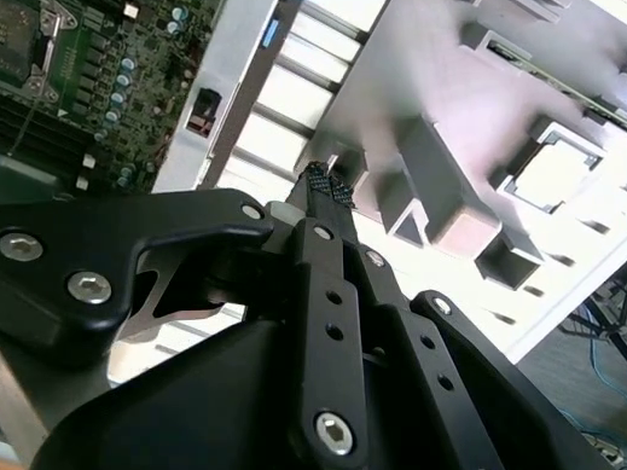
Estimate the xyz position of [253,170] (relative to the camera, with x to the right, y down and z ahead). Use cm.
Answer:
(-5.0, -5.2, 39.0)

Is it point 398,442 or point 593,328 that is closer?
point 398,442

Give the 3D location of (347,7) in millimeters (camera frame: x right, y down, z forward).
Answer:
(23, -155, 326)

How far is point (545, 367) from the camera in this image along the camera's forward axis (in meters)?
1.702

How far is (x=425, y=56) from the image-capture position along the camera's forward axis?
1.113 ft

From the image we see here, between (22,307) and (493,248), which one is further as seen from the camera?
(493,248)

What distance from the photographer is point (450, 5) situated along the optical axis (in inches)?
12.69

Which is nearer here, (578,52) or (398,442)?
(398,442)

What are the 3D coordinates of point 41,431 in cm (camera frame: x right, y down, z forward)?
(-3.6, 2.6, 6.1)

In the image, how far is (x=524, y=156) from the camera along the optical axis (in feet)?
1.246

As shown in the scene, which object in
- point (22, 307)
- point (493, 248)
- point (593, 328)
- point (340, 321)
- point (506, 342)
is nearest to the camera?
point (22, 307)

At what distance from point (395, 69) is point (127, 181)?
8.54 inches

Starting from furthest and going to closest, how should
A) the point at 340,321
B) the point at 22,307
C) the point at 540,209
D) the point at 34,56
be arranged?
the point at 540,209 → the point at 34,56 → the point at 340,321 → the point at 22,307

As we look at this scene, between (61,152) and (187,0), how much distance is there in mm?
152

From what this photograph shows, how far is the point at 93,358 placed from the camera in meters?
0.071

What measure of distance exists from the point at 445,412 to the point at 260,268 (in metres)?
0.050

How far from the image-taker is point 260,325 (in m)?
0.087

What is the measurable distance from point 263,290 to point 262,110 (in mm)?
276

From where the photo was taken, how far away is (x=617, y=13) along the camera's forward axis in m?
0.328

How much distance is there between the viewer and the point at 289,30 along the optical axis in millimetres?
317

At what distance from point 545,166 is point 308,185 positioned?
27.7cm

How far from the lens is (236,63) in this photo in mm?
180

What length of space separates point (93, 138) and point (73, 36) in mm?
72
